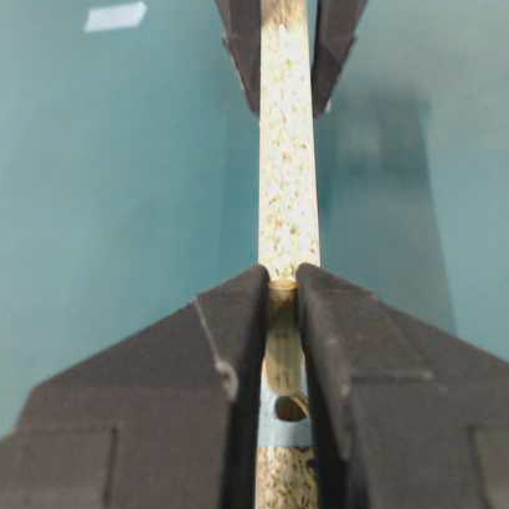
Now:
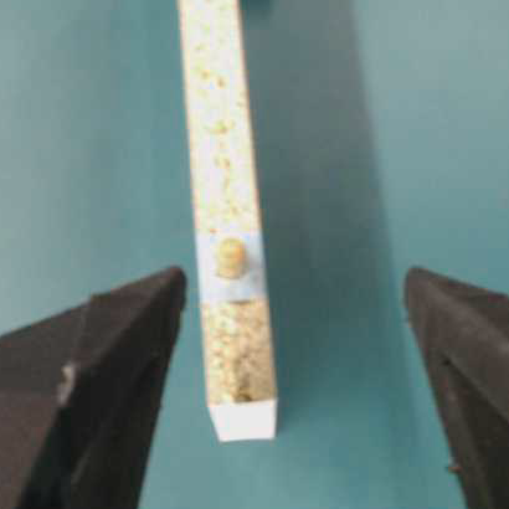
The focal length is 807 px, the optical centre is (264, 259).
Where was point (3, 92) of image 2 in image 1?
[56, 235]
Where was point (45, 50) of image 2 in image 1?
[103, 199]
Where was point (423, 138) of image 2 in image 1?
[489, 287]
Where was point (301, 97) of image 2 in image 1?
[357, 247]
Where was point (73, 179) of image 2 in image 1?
[114, 316]
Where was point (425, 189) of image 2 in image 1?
[492, 336]
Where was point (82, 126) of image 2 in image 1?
[130, 266]
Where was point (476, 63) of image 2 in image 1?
out of view
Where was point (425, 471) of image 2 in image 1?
out of view
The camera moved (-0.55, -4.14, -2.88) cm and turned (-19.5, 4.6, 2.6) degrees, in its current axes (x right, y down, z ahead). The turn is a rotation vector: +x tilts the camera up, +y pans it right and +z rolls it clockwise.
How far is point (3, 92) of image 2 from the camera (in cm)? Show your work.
Same point in image 1: (56, 235)
Lens distortion: small
With the camera's turn undone = (56, 235) rotated by (19.5, -4.6, -2.6) degrees = (-41, -46)
Disparity in y = -46 - 92 = -138 px
Pixels from centre = -46 - 259 = -305 px
Depth = (focal length * move down - pixels from centre * move ahead) / disparity = (807 * (-4.14) - (-305) * (-2.88)) / (-138) = (-3340.98 - 878.4) / (-138) = -4219.38 / (-138) = 30.6 cm
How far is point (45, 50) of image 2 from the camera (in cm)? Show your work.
Same point in image 1: (103, 199)
Lens distortion: small
With the camera's turn undone = (103, 199) rotated by (19.5, -4.6, -2.6) degrees = (7, -91)
Disparity in y = -91 - 50 = -141 px
Pixels from centre = -91 - 259 = -350 px
Depth = (focal length * move down - pixels from centre * move ahead) / disparity = (807 * (-4.14) - (-350) * (-2.88)) / (-141) = (-3340.98 - 1008) / (-141) = -4348.98 / (-141) = 30.8 cm
